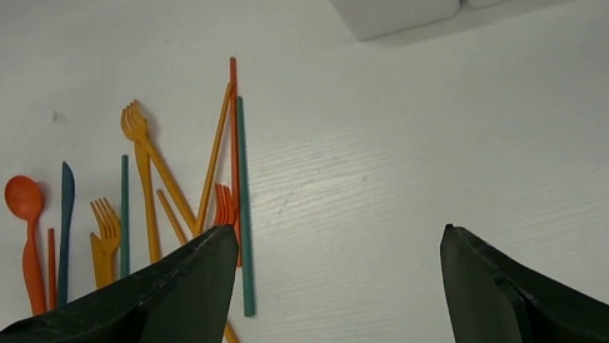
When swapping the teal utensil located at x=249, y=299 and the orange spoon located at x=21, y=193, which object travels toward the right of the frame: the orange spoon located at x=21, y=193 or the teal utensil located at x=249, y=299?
The orange spoon
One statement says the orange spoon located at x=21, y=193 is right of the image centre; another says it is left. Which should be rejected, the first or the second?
The first
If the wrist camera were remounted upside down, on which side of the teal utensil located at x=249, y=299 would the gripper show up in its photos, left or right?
Left
